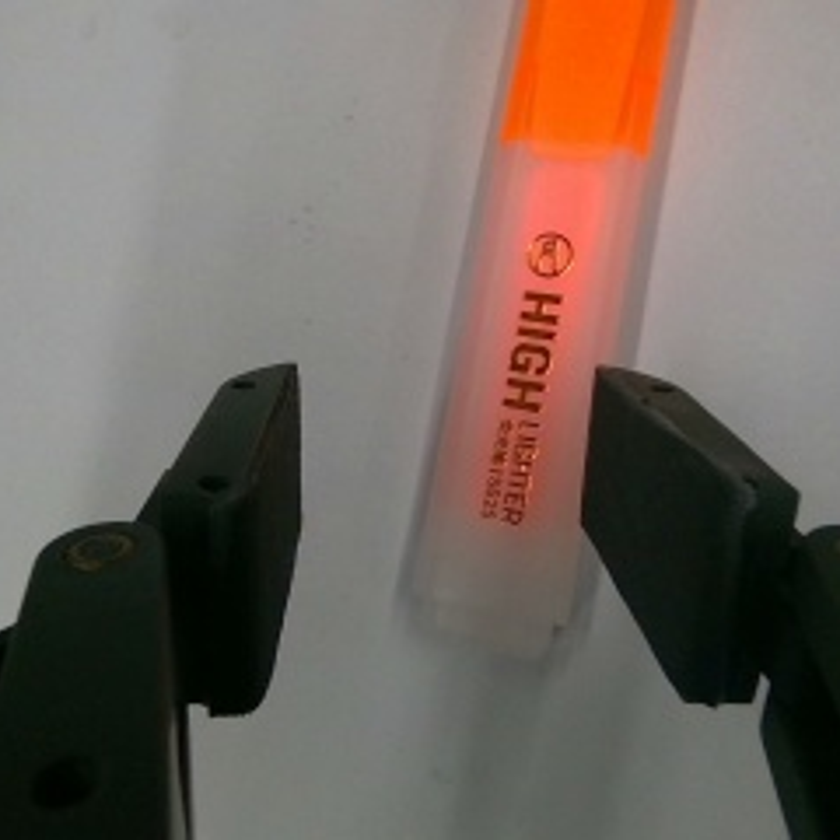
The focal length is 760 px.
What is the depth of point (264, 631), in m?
0.080
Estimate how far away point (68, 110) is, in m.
0.157
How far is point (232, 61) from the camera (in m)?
0.148
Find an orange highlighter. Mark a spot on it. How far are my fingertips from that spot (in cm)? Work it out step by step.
Where the fingertips would meet: pixel (460, 470), depth ≈ 11.4 cm
Orange highlighter: pixel (558, 229), depth ≈ 11.9 cm
Ahead = object depth - fingertip depth = 11.9 - 11.4 = 0.5 cm
Right of the fingertips ≈ 1.6 cm
Down from the fingertips ≈ -3.7 cm
Straight-line distance = sqrt(ahead^2 + right^2 + down^2) = sqrt(0.5^2 + 1.6^2 + (-3.7)^2) = 4.1 cm
